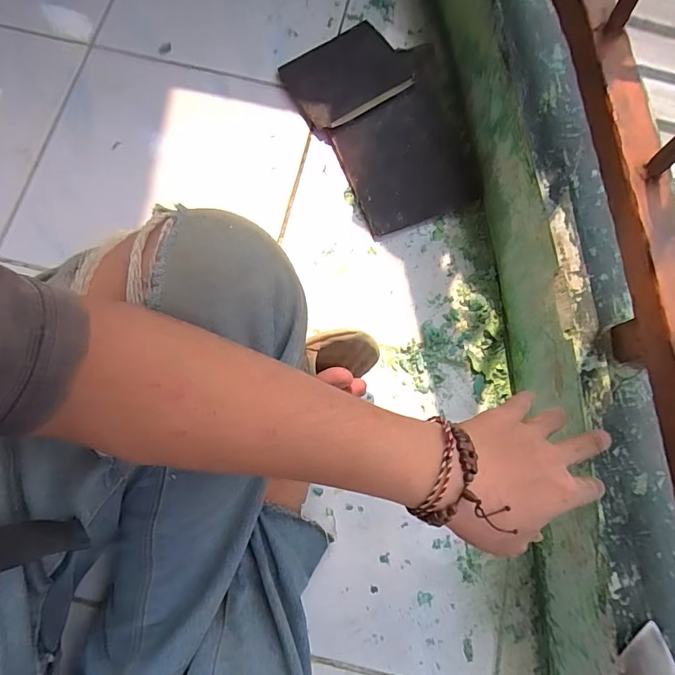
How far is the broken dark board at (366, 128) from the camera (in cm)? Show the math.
Opposite edges: (340, 33), (440, 216)
True size: about 26.0 cm
Size in pixels = sqrt((440 - 340)^2 + (216 - 33)^2) = 209 px
Focal length: about 430 px
Depth = focal length * true size / size in pixels = 430 * 26.0 / 209 = 53.5 cm
